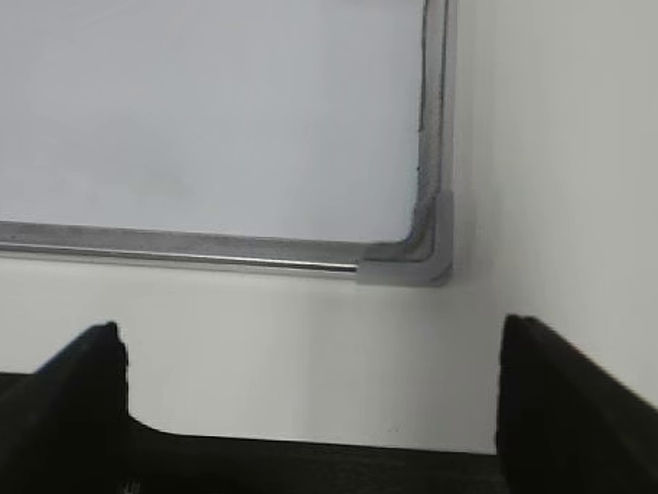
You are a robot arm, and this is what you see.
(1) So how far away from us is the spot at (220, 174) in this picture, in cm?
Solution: About 37.1 cm
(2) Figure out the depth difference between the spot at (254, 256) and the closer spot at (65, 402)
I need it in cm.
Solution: About 26.1 cm
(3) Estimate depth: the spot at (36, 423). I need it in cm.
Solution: About 8.6 cm
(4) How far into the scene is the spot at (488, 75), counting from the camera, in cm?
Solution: About 38.3 cm
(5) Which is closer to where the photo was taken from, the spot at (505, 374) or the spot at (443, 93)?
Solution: The spot at (505, 374)
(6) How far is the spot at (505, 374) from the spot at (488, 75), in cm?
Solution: About 29.5 cm
